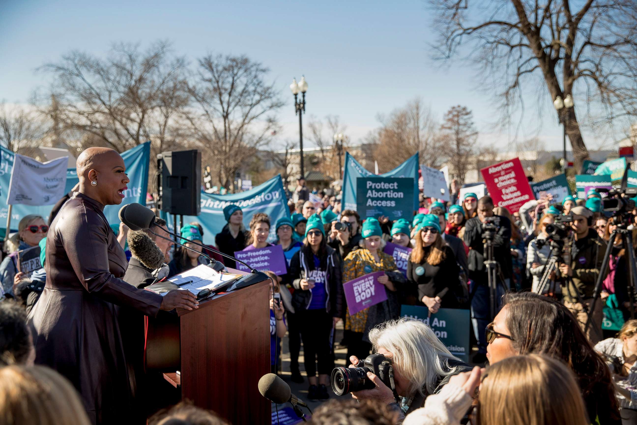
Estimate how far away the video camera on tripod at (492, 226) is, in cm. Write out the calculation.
Edge pixels: (491, 216), (491, 240)
Physical size ~ 30.3 cm
Size in the image = 240 - 216 = 24 px
Focal length ~ 500 px
Depth = focal length * physical size / size in the image = 500 * 30.3 / 24 = 631.2 cm
